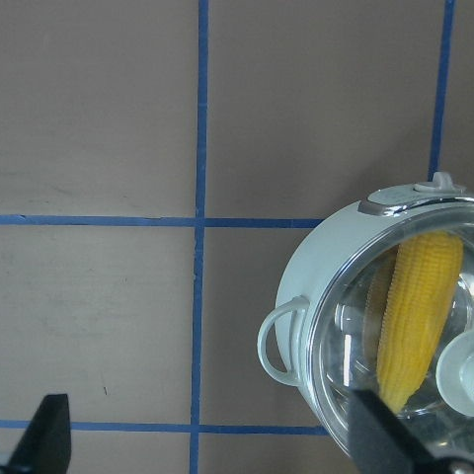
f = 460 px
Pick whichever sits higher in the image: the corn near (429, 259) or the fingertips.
the corn near (429, 259)

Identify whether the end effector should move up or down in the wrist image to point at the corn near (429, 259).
up

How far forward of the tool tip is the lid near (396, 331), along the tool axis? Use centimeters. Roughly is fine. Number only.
25

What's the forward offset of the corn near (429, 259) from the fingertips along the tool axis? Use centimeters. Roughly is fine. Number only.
23

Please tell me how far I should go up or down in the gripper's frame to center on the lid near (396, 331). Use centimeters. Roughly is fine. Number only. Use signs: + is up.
-5

